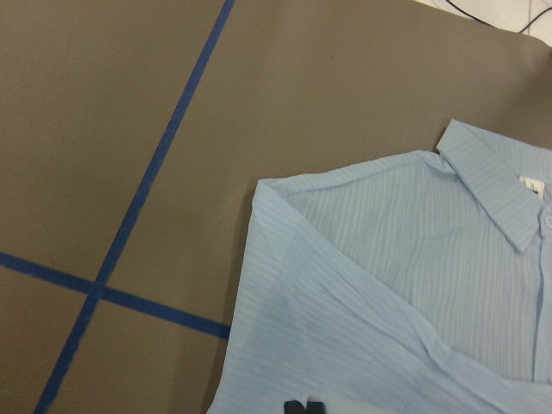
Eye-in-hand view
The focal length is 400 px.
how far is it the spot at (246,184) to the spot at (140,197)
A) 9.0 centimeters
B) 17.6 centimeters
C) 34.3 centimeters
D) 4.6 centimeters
A
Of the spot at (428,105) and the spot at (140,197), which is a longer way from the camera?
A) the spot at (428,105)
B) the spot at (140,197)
A
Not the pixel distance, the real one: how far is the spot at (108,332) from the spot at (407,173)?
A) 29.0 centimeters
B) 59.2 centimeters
A
